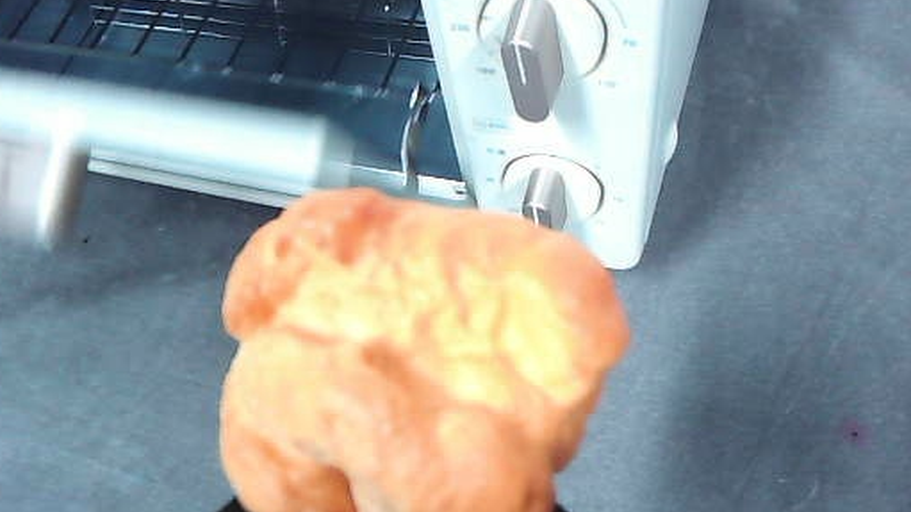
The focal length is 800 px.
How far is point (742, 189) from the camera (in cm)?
36.5
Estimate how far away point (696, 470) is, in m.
0.312
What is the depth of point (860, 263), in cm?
33.7
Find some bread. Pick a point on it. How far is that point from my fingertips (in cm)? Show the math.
Where the fingertips would meet: pixel (393, 490), depth: about 12.3 cm
Bread: pixel (430, 348), depth: about 9.2 cm
Forward = object depth - fingertip depth = 9.2 - 12.3 = -3.1 cm
Right of the fingertips: about 0.4 cm
Down from the fingertips: about -2.4 cm
Total distance = sqrt(forward^2 + right^2 + down^2) = sqrt((-3.1)^2 + 0.4^2 + (-2.4)^2) = 3.9 cm
